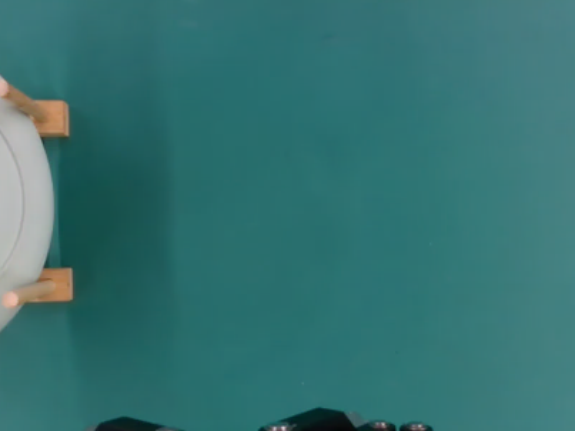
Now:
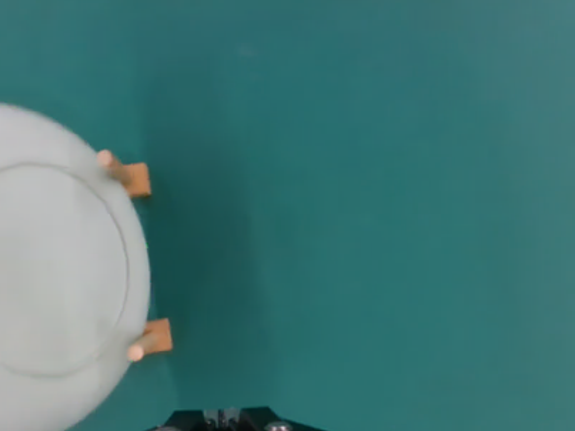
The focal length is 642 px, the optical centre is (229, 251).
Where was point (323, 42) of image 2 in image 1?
out of view
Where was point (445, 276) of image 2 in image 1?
[352, 219]
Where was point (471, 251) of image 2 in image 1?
[377, 193]
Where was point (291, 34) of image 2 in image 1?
out of view
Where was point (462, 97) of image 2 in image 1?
[362, 32]
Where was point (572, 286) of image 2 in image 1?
[482, 222]
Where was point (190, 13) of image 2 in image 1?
out of view
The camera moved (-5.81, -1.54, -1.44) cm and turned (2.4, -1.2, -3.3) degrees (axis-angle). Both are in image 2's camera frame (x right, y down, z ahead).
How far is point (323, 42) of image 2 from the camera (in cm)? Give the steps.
Same point in image 1: out of view, so can't triangulate
Depth by eye ≈ 45.8 cm
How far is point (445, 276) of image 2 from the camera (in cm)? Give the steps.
Same point in image 1: (352, 219)
Lens distortion: small
Without the rotation = (352, 219) rotated by (-2.4, 1.2, 3.3) degrees = (367, 253)
Shift in x = 367 - 445 = -78 px
Pixels from centre = 367 - 229 = 138 px
Depth = (focal length × move right - pixels from centre × move ahead) / shift = (642 × (-5.81) - 138 × (-1.44)) / (-78) = (-3730.02 - (-198.72)) / (-78) = -3531.3 / (-78) = 45.3 cm
